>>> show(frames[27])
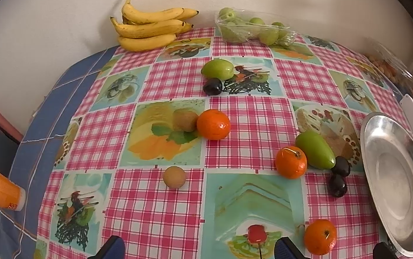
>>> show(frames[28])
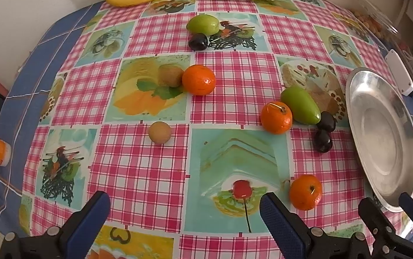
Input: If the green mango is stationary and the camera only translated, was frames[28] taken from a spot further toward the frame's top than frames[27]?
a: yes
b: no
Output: b
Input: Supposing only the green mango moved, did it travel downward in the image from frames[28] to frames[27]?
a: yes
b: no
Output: a
